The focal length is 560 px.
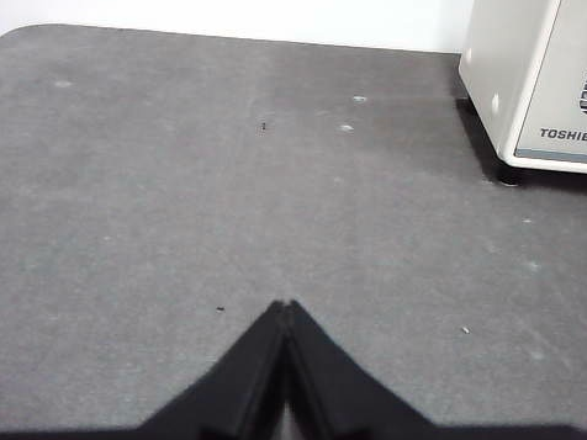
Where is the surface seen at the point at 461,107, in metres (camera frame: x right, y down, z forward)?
(0.171, -0.114, 0.569)

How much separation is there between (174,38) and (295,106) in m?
0.249

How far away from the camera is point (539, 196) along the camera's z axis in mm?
428

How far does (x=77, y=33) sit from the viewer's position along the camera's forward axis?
69.4 cm

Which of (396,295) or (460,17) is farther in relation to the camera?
(460,17)

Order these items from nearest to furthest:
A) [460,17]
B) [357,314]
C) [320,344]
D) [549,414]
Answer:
[320,344] → [549,414] → [357,314] → [460,17]

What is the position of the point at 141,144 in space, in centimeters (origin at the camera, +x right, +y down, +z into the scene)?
(-12.6, -6.2, 45.9)

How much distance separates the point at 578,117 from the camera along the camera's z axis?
392 mm

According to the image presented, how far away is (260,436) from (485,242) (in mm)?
313

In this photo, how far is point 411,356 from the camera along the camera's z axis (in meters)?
0.286

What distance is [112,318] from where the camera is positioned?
29.2 centimetres

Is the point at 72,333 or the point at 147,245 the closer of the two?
the point at 72,333

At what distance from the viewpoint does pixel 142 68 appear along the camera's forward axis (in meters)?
0.610

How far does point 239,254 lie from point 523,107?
0.224 m

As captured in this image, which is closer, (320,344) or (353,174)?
(320,344)

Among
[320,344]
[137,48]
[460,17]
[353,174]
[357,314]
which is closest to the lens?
[320,344]

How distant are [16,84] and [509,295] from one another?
486mm

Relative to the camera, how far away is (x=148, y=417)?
24.5 centimetres

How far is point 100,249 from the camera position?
0.339 metres

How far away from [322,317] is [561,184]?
255mm

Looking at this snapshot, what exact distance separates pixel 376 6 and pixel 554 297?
19.44 inches

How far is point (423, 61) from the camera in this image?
2.272ft

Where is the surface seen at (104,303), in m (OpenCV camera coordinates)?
(-0.102, 0.045, 0.302)
